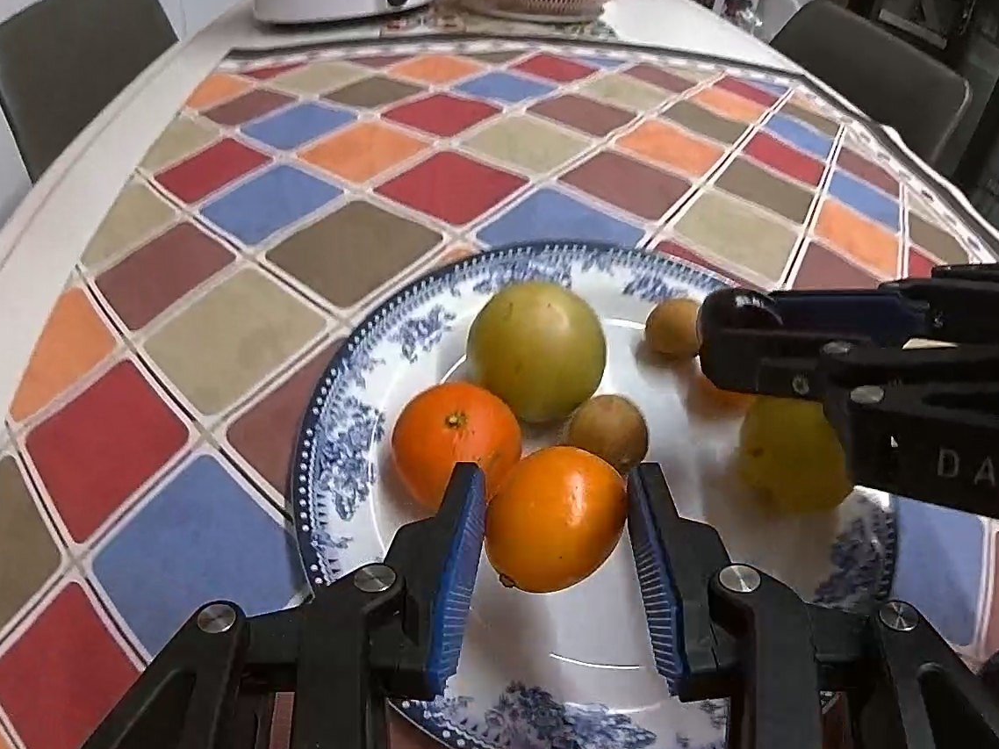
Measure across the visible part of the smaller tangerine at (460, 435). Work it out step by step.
True size ≈ 4.0 cm
Opposite edges: (392, 463), (514, 414)
Apparent size = √((514 − 392)² + (463 − 414)²) = 131 px
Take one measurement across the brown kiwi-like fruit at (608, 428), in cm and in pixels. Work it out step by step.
True size ≈ 2.7 cm
Opposite edges: (574, 412), (648, 447)
Apparent size = √((648 − 574)² + (447 − 412)²) = 82 px
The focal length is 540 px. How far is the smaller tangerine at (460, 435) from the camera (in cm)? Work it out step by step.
Distance from the camera = focal length × true size / apparent size = 540 × 4.0 / 131 = 16.5 cm
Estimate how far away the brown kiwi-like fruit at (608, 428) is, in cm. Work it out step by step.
Distance from the camera = focal length × true size / apparent size = 540 × 2.7 / 82 = 17.8 cm
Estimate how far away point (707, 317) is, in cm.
16.2
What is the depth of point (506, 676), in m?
0.127
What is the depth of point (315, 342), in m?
0.208
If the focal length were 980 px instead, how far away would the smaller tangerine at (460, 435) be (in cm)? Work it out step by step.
Distance from the camera = focal length × true size / apparent size = 980 × 4.0 / 131 = 29.9 cm
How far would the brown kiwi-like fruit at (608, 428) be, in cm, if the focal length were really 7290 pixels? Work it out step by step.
Distance from the camera = focal length × true size / apparent size = 7290 × 2.7 / 82 = 240.0 cm
